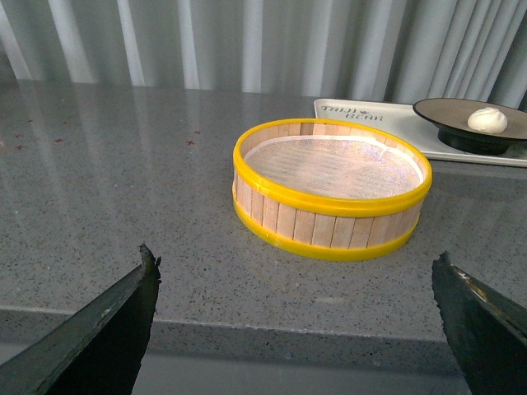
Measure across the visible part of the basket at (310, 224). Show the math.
Physical span ≈ 18.8 cm
Opposite edges: (234, 181), (423, 198)
Span in the image = sqrt((423 - 234)^2 + (198 - 181)^2) = 190 px
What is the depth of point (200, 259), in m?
0.31
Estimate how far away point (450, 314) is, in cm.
9.0
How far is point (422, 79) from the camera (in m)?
0.77
